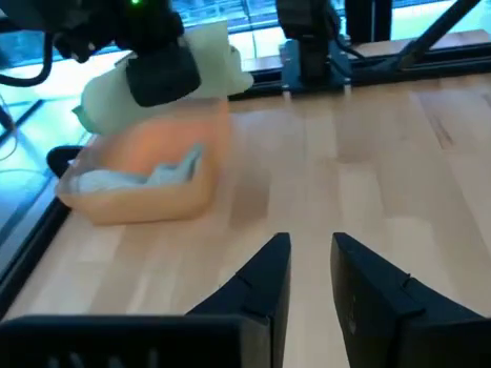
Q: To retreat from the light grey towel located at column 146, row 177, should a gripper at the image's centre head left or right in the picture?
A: Right
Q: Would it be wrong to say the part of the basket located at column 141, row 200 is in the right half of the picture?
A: Yes
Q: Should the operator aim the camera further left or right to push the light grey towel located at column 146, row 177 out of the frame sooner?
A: Right
